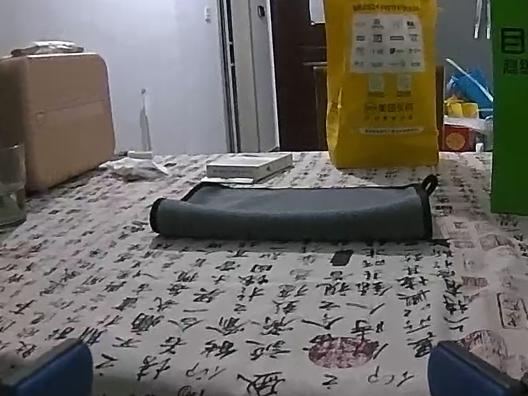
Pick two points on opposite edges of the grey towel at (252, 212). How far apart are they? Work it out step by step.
True span: about 28.8 cm
Endpoints: (149, 215), (429, 208)
Apparent span = sqrt((429 - 149)^2 + (215 - 208)^2) = 280 px
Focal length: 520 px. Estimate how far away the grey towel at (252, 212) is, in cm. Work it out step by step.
Distance from the camera = focal length * true span / apparent span = 520 * 28.8 / 280 = 53.5 cm
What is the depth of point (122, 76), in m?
3.191
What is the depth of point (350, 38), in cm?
77.2
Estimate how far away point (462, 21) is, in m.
2.979
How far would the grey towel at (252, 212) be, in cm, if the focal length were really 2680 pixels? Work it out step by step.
Distance from the camera = focal length * true span / apparent span = 2680 * 28.8 / 280 = 275.7 cm
